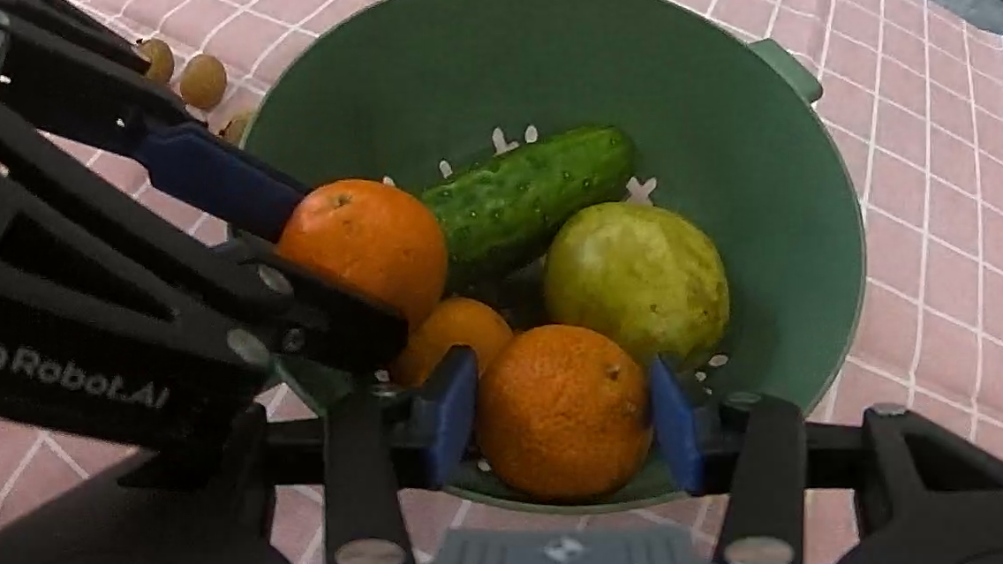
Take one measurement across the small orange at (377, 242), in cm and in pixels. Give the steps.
Real span: about 4.0 cm
Endpoints: (302, 200), (444, 280)
Span in the image = sqrt((444 - 302)^2 + (280 - 200)^2) = 163 px
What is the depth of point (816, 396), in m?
0.157
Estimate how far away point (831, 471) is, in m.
0.088
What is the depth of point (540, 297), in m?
0.243
